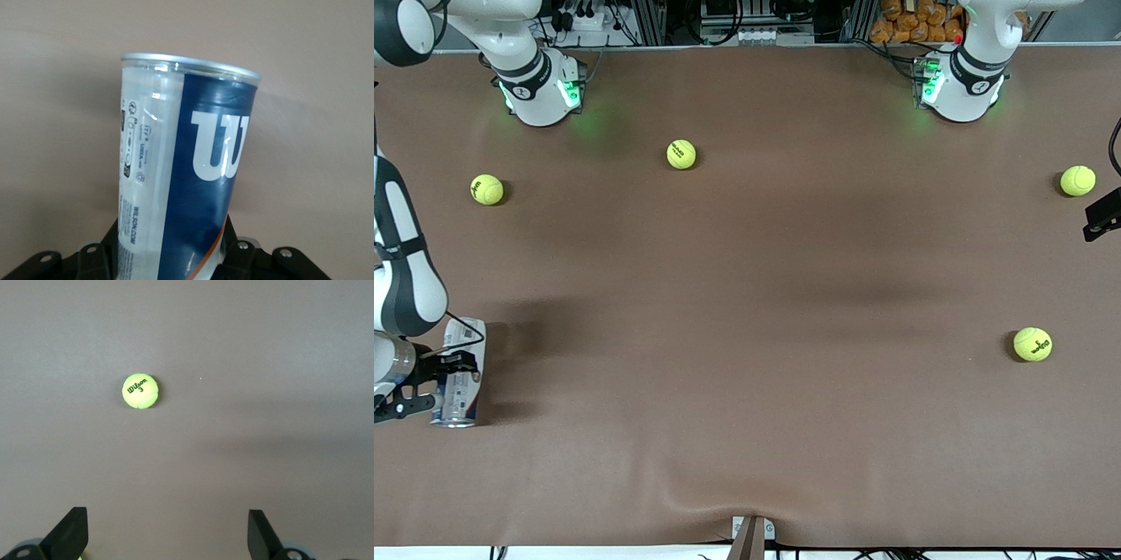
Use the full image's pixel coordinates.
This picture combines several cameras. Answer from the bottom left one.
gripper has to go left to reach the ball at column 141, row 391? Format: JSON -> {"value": true}
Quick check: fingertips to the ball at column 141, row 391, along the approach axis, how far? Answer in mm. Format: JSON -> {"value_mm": 347}
